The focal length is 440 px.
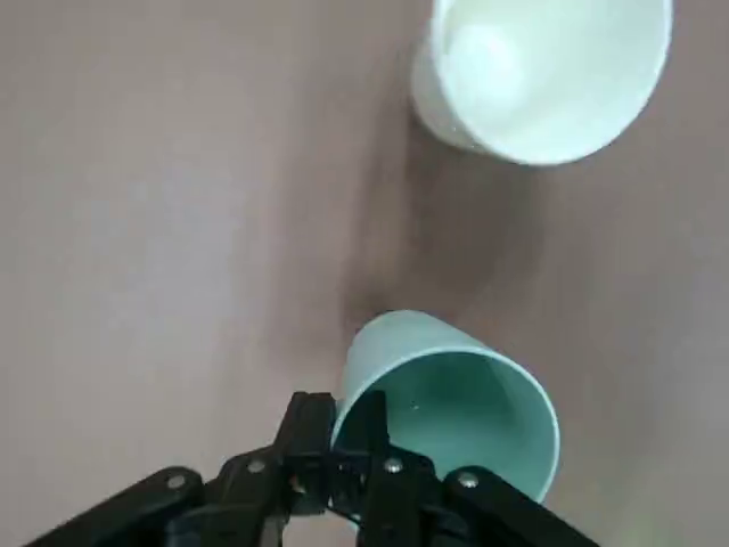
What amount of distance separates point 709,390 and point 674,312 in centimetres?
6.1

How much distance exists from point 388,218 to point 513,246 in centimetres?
7.0

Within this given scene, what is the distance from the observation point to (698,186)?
0.795 feet

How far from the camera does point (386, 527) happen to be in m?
0.082

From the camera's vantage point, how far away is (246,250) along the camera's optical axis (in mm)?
221

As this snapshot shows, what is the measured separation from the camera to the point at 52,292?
215 millimetres

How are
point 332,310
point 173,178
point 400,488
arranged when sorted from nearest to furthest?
point 400,488 < point 173,178 < point 332,310

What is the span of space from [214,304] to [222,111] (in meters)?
0.095

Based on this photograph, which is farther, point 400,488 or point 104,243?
point 104,243

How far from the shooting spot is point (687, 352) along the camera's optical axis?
265mm

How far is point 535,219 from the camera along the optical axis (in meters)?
0.236

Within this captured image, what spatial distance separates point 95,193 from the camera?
0.207 m

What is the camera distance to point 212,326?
0.228 m

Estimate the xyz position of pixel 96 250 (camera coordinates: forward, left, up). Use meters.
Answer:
(0.213, 0.132, 0.014)

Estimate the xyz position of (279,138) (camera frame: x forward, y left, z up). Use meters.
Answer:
(0.211, 0.042, 0.067)

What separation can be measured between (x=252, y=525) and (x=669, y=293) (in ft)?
0.871

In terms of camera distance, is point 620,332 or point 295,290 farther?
point 620,332

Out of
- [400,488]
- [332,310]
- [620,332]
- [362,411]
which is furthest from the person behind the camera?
[620,332]

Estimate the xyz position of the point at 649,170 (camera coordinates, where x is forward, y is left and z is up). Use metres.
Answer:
(0.237, -0.153, 0.059)

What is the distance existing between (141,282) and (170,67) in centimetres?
10.2

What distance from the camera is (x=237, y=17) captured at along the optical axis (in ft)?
0.649

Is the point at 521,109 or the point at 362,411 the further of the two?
the point at 521,109

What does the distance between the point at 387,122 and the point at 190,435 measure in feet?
0.643
